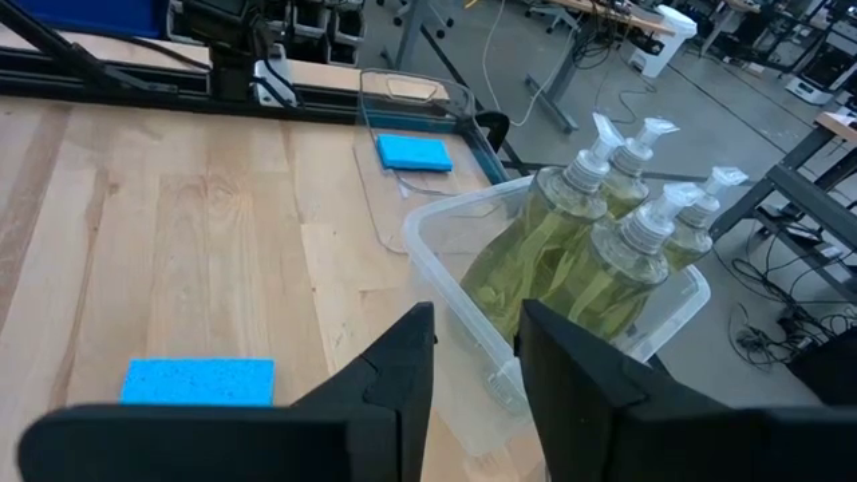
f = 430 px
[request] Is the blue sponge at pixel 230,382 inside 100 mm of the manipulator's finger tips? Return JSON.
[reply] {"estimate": false}
